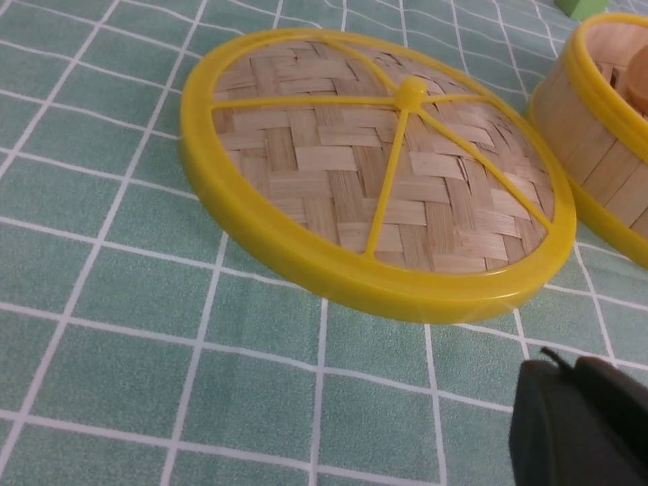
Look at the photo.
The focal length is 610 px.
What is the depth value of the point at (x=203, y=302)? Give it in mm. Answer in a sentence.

The depth is 242 mm.

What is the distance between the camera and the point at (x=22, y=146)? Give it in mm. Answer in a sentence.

I'd estimate 270 mm.

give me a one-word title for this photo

steamer

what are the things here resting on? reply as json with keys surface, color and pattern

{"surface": "cloth-like covering", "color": "green", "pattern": "white grid lines"}

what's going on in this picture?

a round woven lid with a yellow rim lies on a green checked surface, next to part of a matching container and a dark gripper tip.

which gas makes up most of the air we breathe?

nitrogen

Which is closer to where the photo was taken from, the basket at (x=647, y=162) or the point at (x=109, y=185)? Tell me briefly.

the point at (x=109, y=185)

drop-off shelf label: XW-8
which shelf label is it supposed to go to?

it should go to the shelf labeled XW-8.

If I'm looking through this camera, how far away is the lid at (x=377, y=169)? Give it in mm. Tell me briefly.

Around 288 mm.

